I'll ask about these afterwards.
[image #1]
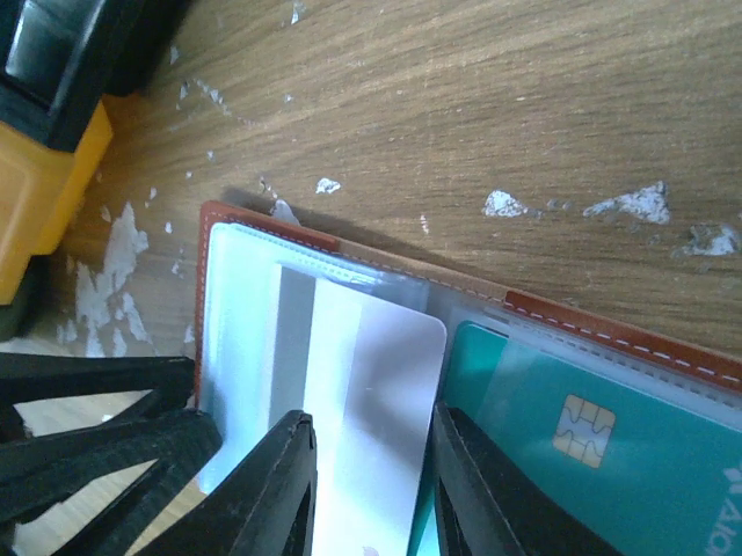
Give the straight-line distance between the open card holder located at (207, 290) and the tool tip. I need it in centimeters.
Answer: I'd put it at 7.3 cm.
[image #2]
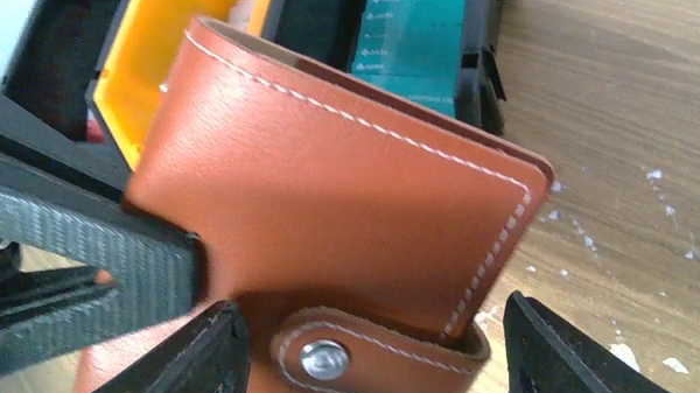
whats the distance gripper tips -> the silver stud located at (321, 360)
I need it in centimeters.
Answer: It measures 1.5 cm.
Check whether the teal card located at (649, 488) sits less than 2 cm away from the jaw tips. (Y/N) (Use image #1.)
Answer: N
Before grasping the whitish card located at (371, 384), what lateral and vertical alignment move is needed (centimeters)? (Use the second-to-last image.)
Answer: 0.1 cm left and 0.6 cm up, roughly.
